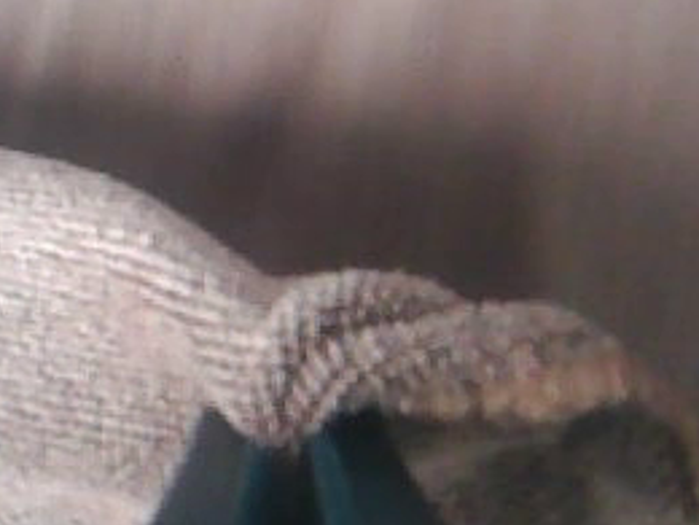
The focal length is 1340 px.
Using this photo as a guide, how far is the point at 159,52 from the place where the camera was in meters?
0.210

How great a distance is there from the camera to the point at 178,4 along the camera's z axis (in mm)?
207

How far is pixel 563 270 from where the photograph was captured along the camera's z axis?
0.597 ft

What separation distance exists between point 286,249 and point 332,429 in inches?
3.68

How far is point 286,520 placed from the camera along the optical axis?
108 millimetres

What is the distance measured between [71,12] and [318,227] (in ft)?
0.190

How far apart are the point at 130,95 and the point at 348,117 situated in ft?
0.133

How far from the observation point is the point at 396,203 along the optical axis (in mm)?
193

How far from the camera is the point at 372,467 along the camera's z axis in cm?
10.5

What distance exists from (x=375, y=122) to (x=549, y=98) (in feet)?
0.088

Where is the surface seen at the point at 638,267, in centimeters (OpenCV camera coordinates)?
(3.7, 0.1, 17.7)

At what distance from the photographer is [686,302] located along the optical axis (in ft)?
0.571

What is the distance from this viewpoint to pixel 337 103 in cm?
19.5

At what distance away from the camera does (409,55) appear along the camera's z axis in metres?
0.188

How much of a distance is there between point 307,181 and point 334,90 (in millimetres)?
14

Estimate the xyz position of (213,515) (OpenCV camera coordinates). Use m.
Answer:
(-0.010, 0.018, 0.096)

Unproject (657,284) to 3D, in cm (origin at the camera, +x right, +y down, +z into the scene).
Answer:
(3.9, 0.3, 17.6)
